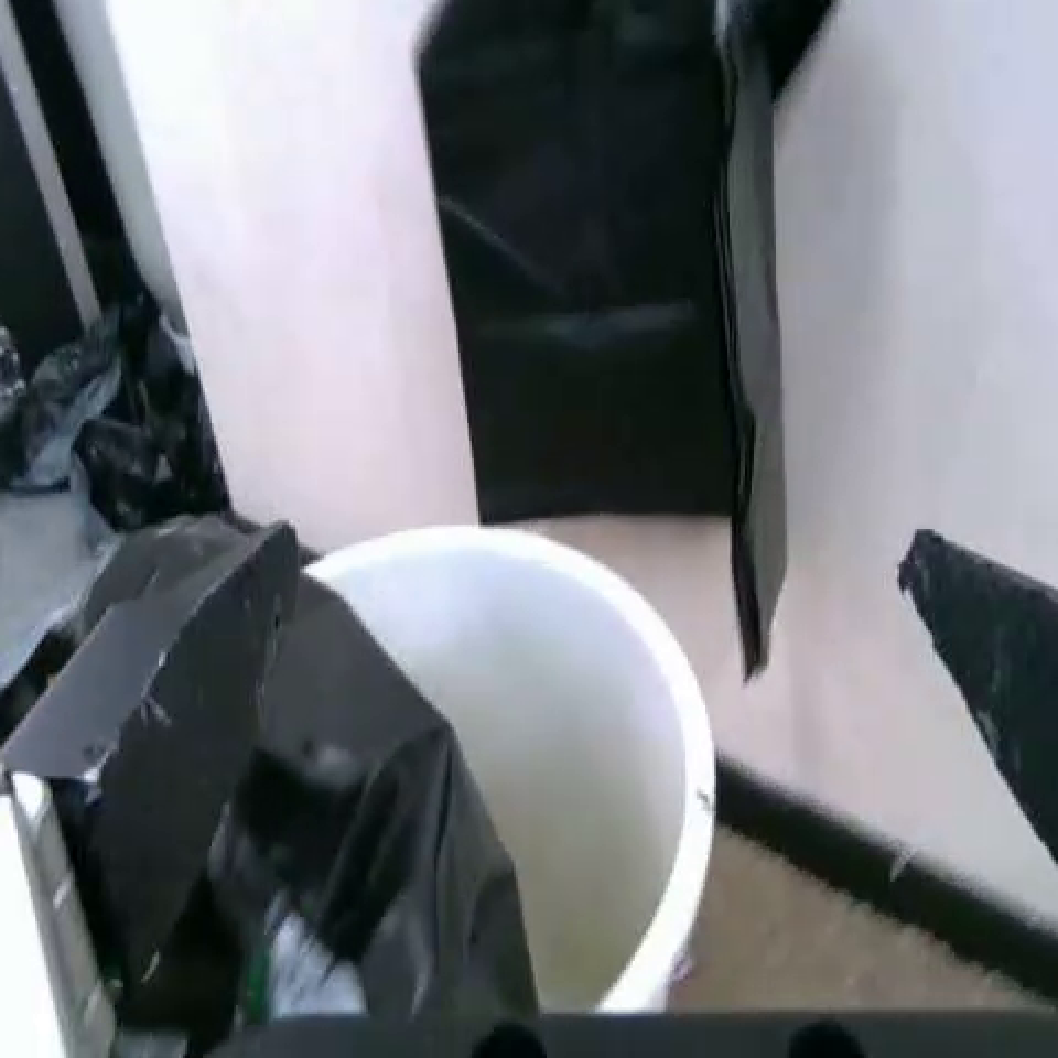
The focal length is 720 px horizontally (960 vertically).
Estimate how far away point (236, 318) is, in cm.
75.5
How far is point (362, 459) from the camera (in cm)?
71.5
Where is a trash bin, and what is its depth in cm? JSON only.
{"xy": [560, 682], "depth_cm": 40.7}
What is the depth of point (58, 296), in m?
1.098
